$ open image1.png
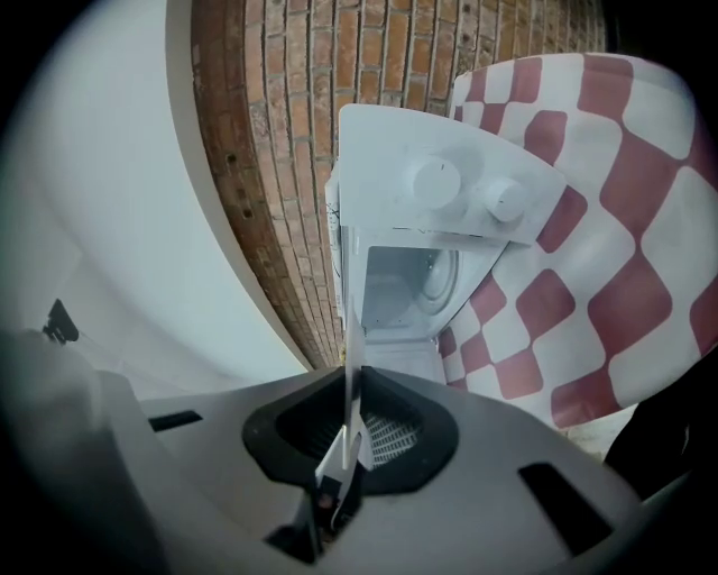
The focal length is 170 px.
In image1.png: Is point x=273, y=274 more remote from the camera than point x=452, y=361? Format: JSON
{"result": true}
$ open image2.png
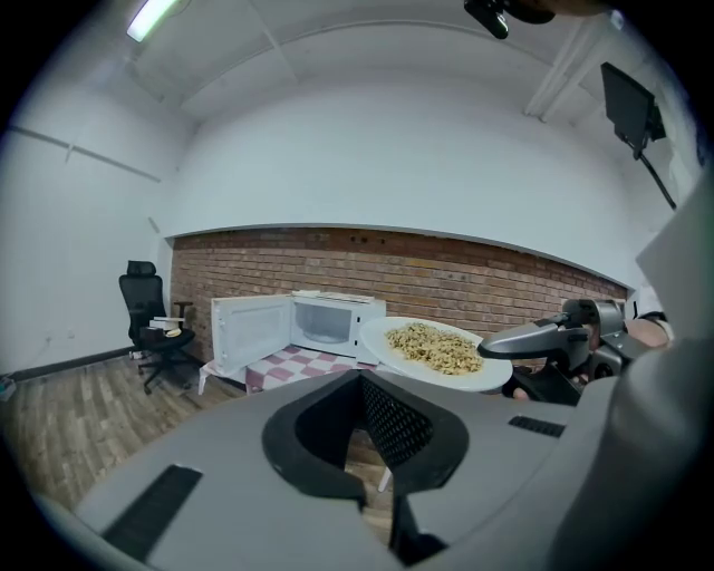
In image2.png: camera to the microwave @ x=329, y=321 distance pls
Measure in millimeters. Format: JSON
{"result_mm": 980}
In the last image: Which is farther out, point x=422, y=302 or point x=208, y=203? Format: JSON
{"result": "point x=208, y=203"}
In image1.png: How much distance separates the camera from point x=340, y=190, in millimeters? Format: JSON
{"result_mm": 127}
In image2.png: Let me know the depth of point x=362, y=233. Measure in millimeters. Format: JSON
{"result_mm": 1074}
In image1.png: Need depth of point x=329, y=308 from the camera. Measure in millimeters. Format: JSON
{"result_mm": 975}
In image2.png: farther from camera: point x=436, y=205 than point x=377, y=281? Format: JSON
{"result": false}
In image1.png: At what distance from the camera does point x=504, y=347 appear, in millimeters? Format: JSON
{"result_mm": 214}
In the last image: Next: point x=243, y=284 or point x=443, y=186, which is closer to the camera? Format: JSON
{"result": "point x=443, y=186"}
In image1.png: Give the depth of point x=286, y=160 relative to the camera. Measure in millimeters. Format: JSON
{"result_mm": 404}
